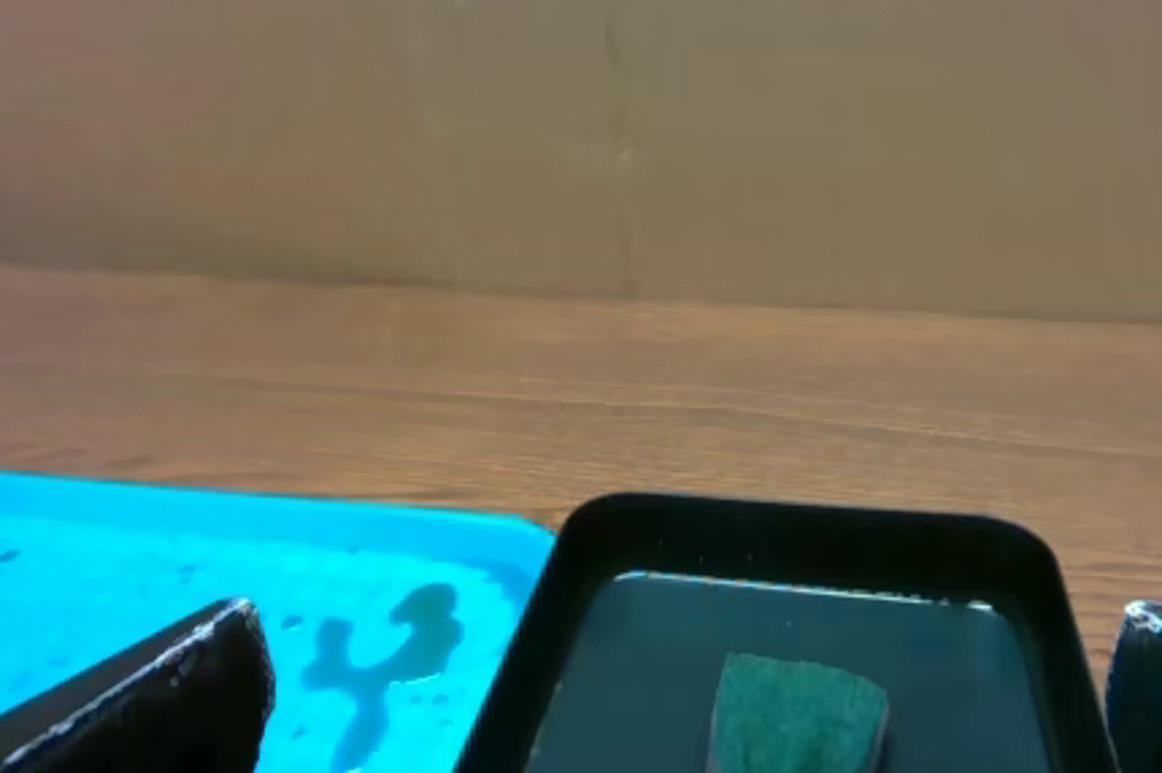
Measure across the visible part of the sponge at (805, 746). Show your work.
Real span: about 5.2 cm
Opposite edges: (710, 732), (876, 758)
Span in pixels = sqrt((876 - 710)^2 + (758 - 732)^2) = 168 px
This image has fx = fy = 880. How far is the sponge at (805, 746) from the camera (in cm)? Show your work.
Distance from the camera = focal length * real span / span in pixels = 880 * 5.2 / 168 = 27.2 cm
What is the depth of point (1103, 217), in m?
0.550
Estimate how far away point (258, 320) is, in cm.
64.4
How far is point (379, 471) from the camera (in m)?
0.461
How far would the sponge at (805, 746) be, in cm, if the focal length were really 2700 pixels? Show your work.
Distance from the camera = focal length * real span / span in pixels = 2700 * 5.2 / 168 = 83.6 cm
